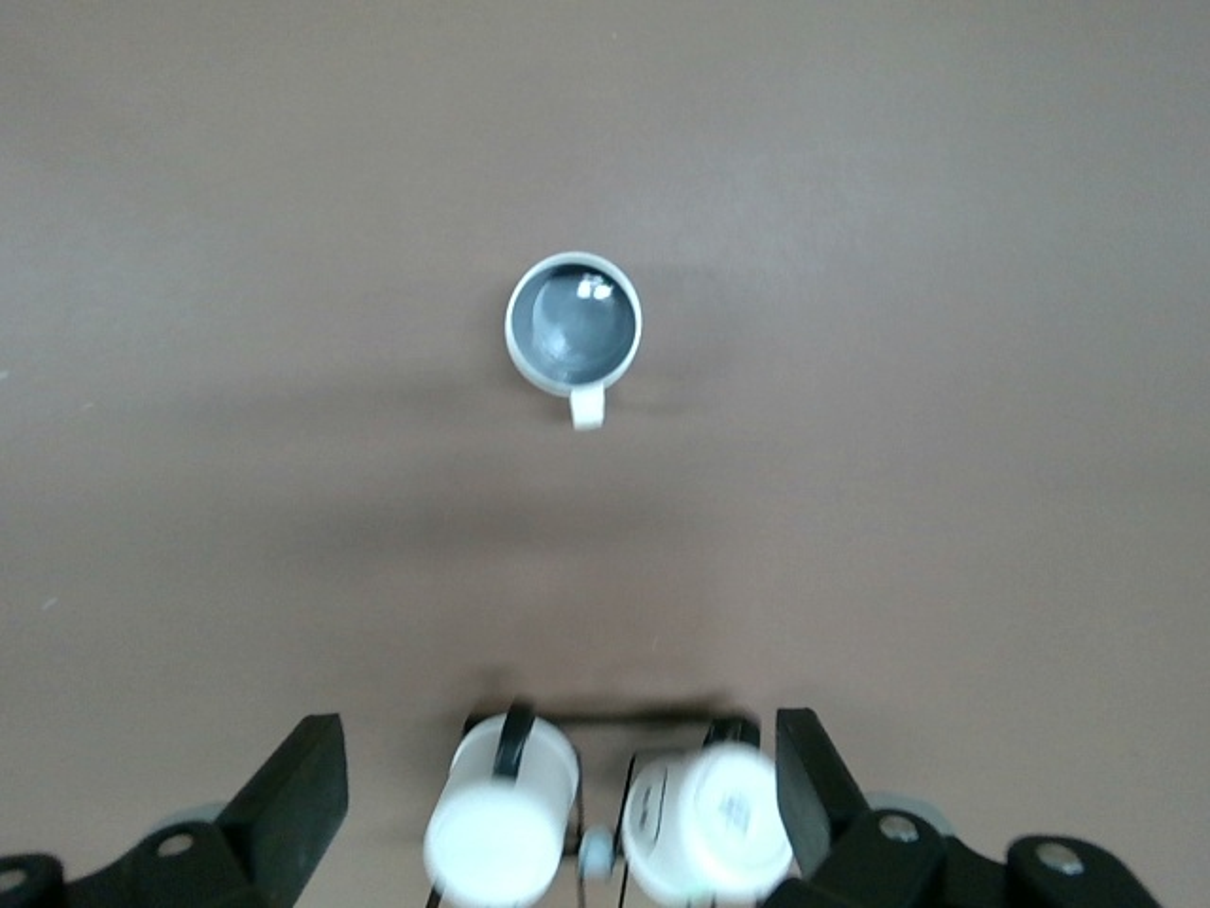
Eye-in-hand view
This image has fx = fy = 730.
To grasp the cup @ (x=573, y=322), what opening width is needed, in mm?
Best guess: 91 mm.

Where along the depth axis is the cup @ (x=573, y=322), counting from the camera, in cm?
I'd say 52.9 cm.

